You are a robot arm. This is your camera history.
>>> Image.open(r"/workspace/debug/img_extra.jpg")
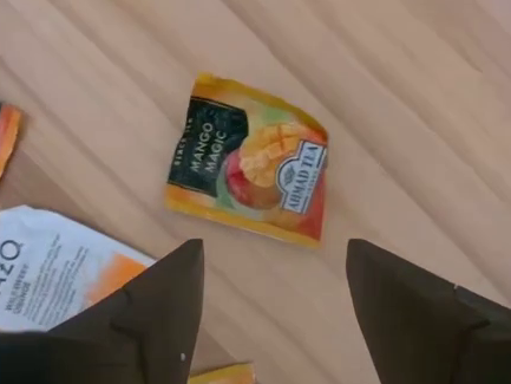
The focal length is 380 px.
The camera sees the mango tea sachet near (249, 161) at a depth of 16cm.
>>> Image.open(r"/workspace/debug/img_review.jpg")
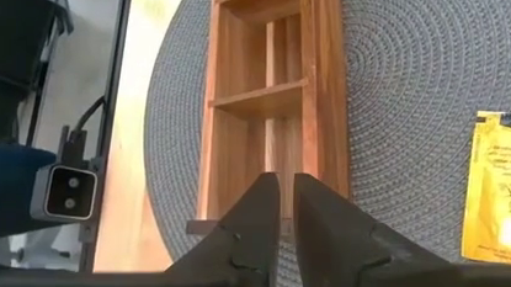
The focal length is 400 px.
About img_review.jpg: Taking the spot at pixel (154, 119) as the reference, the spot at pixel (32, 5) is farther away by 175cm.
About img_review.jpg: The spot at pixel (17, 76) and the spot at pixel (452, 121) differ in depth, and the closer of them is the spot at pixel (452, 121).
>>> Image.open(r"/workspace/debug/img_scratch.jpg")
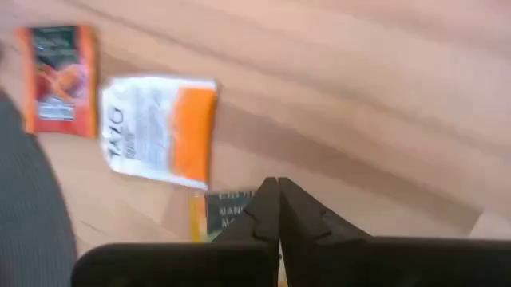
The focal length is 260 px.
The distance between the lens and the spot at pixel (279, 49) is 14cm.
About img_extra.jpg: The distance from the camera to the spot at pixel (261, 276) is 18cm.
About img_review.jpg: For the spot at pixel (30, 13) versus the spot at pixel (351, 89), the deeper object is the spot at pixel (30, 13).
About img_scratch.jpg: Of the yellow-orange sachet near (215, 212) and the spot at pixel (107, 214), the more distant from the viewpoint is the spot at pixel (107, 214).
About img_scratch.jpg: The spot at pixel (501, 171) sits 11cm from the camera.
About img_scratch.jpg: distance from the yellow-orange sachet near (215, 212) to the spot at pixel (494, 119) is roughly 14cm
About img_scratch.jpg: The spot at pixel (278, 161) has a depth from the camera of 14cm.
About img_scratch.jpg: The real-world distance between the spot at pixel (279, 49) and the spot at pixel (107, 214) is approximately 16cm.
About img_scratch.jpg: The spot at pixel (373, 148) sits 13cm from the camera.
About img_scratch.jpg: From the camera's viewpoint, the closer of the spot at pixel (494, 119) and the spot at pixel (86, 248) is the spot at pixel (494, 119).
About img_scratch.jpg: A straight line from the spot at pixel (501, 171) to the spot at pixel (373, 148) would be 5cm long.
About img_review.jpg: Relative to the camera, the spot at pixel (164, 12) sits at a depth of 39cm.
